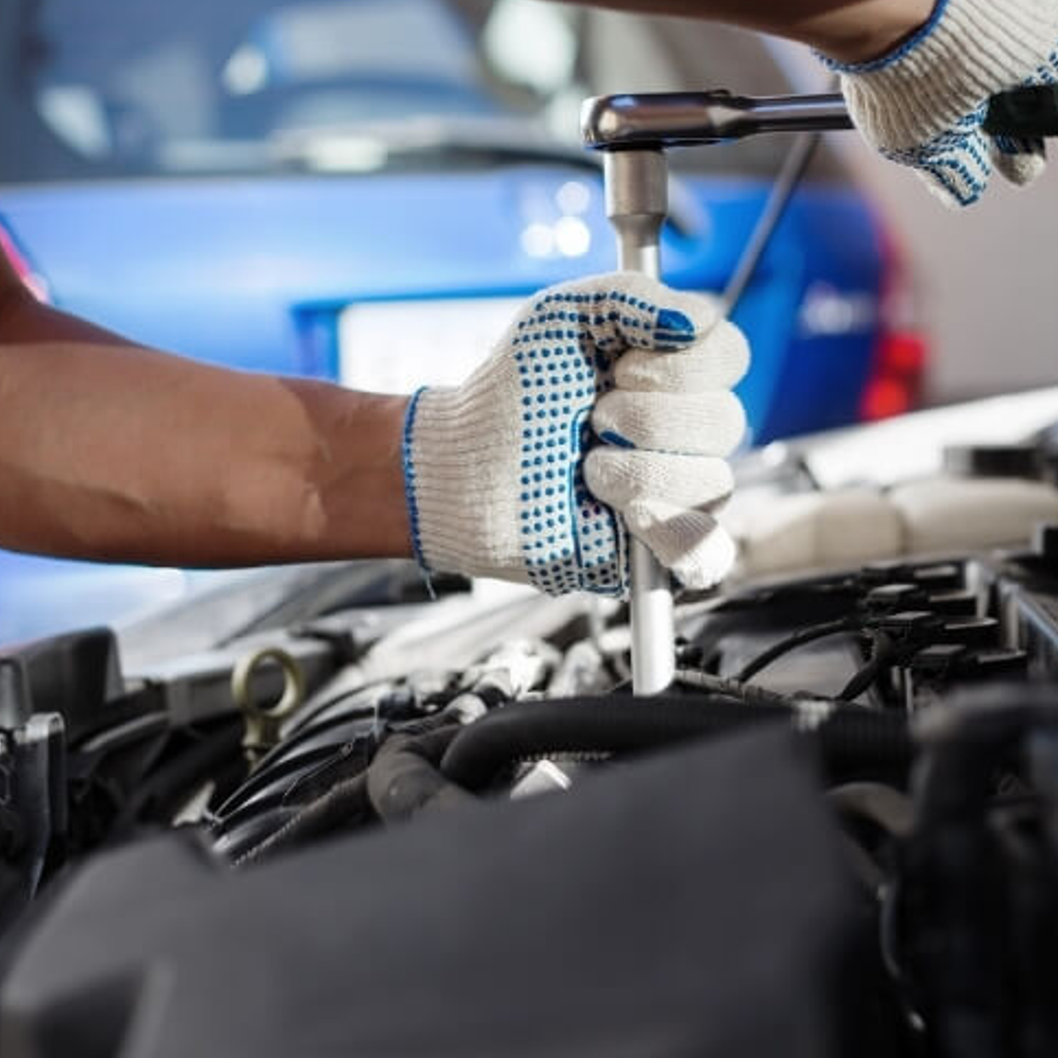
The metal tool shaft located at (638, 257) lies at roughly 1.045 meters from the camera.
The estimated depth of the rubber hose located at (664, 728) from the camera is 0.882 meters.
